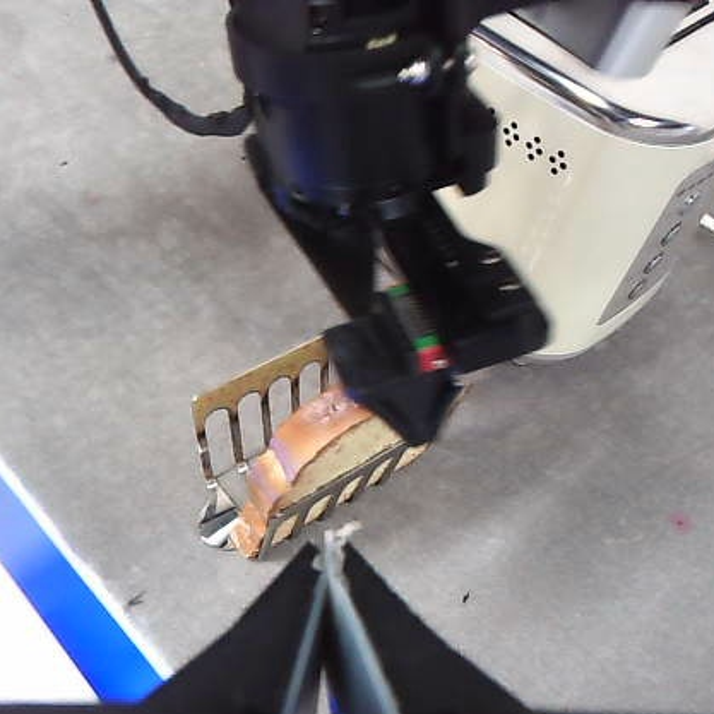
Prompt: How far past the fingertips, in the pointing direction, is the toaster seen at x=636, y=172?
A: 472 millimetres
B: 1833 millimetres
C: 240 millimetres
D: 931 millimetres
Response: C

Prompt: How far is the rack seen at x=295, y=437 from where the fingertips are?
A: 154 millimetres
B: 72 millimetres
Response: A

Prompt: Which way should the end effector shift to line up with the toaster seen at x=636, y=172, left or right?
A: right
B: left
Response: A

